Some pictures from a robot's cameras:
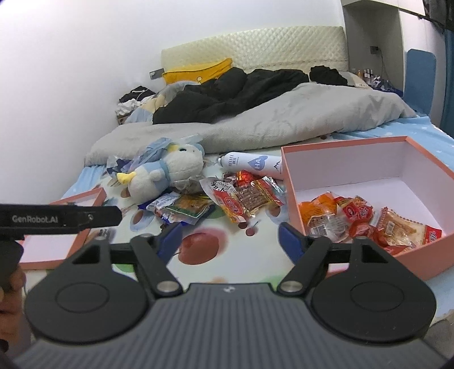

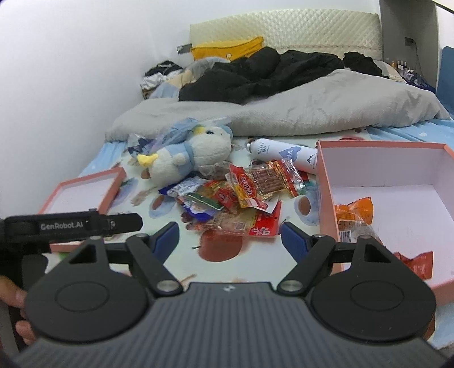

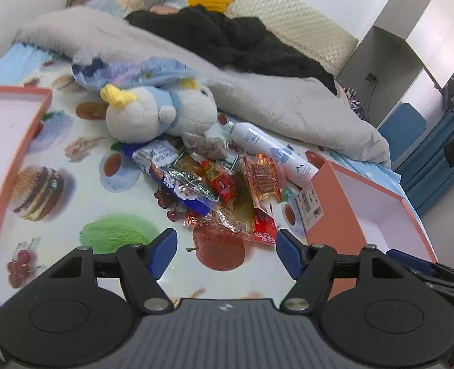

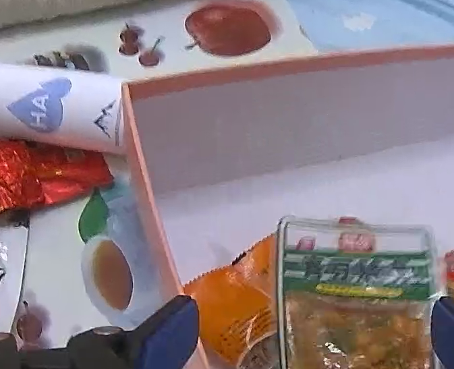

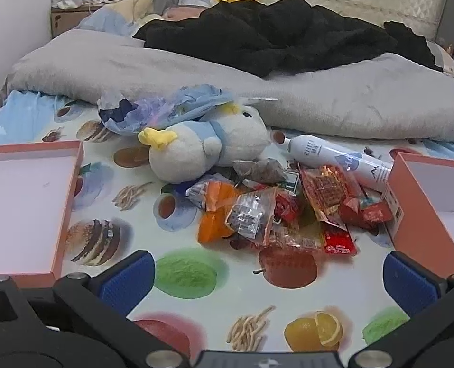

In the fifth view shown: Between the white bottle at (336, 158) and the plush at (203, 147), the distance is 10.1 inches.
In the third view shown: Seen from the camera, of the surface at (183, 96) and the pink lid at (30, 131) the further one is the surface at (183, 96).
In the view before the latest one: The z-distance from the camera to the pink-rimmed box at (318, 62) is 12.5 inches.
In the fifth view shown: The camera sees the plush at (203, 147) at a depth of 22.2 inches.
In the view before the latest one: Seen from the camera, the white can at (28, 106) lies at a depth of 14.0 inches.
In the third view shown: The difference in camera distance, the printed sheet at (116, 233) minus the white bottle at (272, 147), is -8.9 inches.
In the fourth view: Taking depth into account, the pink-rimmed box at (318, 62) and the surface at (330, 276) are 5.4 inches apart.
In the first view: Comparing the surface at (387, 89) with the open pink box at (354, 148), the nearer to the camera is the open pink box at (354, 148).
